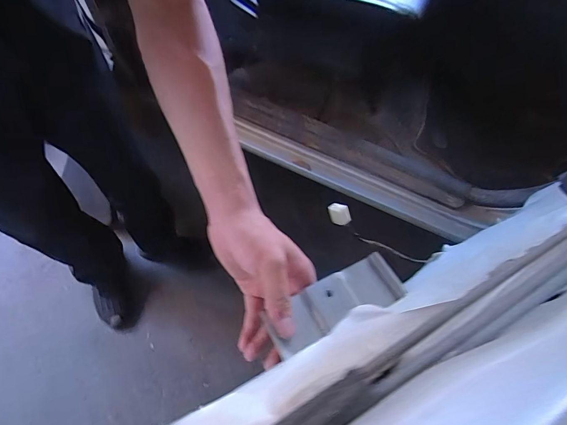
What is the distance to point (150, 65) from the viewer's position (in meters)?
0.363

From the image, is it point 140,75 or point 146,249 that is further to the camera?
point 146,249

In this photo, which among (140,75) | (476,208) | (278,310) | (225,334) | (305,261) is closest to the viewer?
(278,310)

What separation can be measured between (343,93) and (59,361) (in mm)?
1193

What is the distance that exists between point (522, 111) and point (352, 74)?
1.594 feet

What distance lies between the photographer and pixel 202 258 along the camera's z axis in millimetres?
1192

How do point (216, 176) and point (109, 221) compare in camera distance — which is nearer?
point (216, 176)

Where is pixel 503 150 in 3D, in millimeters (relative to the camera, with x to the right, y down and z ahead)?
(636, -178, 965)

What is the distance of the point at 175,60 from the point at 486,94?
1.040m

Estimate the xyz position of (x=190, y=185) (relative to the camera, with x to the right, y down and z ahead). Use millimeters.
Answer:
(-334, -97, 1199)

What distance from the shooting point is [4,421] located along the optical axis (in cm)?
96.7

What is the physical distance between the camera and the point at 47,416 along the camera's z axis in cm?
98.6

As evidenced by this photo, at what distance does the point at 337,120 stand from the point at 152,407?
101.4 cm

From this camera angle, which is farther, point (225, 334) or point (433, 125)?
point (225, 334)

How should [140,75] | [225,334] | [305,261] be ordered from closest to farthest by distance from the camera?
[305,261], [140,75], [225,334]

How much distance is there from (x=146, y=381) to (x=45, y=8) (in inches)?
39.37

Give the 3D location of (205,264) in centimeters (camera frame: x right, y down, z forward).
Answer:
(-27.8, 18.6, 118.9)

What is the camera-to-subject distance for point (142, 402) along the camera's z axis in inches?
39.85

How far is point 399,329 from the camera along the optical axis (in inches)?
6.58

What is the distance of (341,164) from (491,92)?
544 millimetres

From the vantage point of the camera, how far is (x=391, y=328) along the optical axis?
0.172 m

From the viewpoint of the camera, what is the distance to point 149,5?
1.112 ft

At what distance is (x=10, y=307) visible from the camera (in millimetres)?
1121
